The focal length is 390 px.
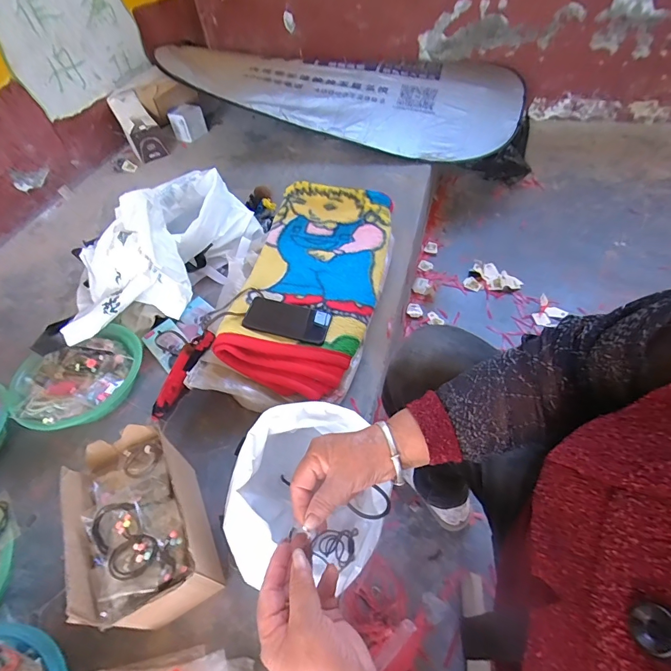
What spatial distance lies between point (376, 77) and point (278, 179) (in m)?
0.669

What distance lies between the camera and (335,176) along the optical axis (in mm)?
1383

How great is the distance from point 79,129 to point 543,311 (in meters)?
1.671

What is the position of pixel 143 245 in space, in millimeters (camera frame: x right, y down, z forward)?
(-381, -178, 782)

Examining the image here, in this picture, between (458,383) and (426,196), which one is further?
(426,196)

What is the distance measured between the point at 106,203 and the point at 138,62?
2.546ft

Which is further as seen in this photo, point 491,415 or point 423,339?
point 423,339

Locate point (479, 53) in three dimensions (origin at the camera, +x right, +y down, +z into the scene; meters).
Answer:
(0.625, -1.227, 1.713)

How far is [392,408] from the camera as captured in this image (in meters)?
0.528

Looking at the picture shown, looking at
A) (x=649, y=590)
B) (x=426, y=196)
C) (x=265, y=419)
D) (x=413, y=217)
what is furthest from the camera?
(x=426, y=196)

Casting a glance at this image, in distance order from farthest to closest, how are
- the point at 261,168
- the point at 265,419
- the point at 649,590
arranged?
the point at 261,168
the point at 265,419
the point at 649,590

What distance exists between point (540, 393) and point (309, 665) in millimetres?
291

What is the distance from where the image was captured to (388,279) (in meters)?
0.967

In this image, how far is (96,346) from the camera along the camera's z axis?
0.808m

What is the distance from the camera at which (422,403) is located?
392 mm

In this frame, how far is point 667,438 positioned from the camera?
0.762 ft

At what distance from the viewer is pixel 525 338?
16.16 inches

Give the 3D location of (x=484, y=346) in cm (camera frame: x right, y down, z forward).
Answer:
(18.1, 1.3, 47.9)

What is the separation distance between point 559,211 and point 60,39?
1.827 metres

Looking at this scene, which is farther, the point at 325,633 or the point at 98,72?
the point at 98,72

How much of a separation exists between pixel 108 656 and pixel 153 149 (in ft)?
5.131

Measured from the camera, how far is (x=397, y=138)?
136.8 cm

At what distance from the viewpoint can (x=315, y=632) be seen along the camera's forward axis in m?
0.299
